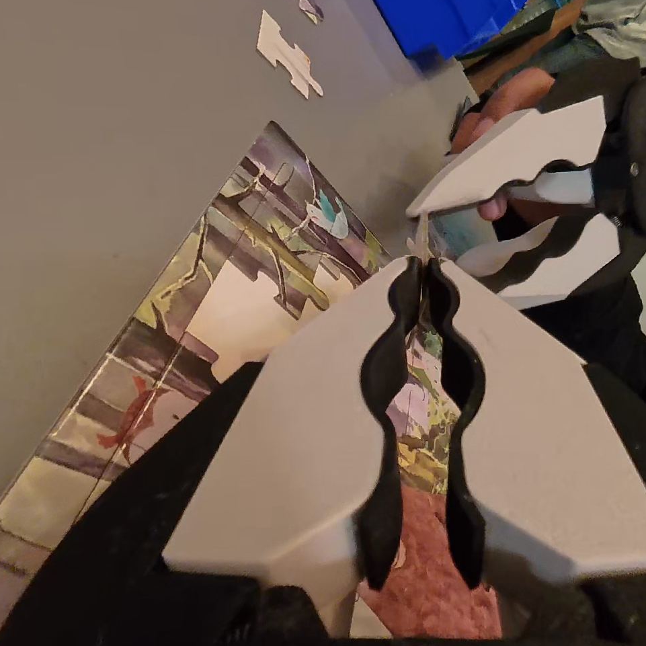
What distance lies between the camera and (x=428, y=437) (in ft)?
0.741

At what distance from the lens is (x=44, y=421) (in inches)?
4.82

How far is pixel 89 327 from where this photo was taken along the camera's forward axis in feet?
0.452

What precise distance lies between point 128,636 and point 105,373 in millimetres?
80

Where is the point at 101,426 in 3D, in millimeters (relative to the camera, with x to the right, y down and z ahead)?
(-46, 22, 131)

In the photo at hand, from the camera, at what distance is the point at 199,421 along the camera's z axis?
0.293 feet

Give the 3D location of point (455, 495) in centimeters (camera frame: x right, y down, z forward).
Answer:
(1.9, 2.4, 7.5)

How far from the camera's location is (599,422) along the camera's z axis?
0.077 metres

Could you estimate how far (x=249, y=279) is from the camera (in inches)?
7.26

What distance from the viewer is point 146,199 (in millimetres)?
165

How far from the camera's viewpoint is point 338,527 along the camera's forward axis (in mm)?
69

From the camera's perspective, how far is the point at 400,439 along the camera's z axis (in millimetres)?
209

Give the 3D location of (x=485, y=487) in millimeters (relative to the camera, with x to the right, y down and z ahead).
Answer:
(22, 22, 71)
